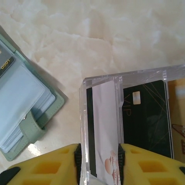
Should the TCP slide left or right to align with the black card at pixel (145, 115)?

To grasp the black card at pixel (145, 115), the jaws have to slide right.

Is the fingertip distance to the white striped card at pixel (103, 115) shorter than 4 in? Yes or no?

yes

